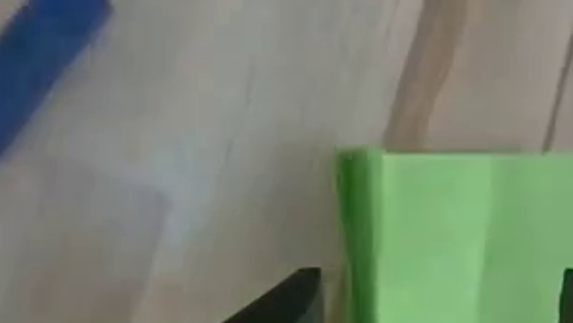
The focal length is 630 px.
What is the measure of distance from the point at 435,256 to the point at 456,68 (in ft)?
0.163

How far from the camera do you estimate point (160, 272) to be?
14.9 centimetres

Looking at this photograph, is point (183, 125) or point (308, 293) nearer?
point (308, 293)

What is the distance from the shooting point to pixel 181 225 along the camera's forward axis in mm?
150

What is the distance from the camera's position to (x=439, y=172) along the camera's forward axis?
0.511 ft

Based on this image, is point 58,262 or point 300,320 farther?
point 58,262

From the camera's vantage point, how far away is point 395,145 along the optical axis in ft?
0.515

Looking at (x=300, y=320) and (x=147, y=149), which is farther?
(x=147, y=149)

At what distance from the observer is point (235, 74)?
0.155m

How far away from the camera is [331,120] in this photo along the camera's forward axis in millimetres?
156

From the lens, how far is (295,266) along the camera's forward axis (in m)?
0.151

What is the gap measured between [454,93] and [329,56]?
0.034 m

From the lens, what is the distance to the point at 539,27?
0.164 m

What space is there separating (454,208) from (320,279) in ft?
0.219

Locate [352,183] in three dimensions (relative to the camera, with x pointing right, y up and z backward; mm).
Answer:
(17, -5, -153)

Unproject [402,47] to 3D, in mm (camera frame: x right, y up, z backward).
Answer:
(30, 29, -160)

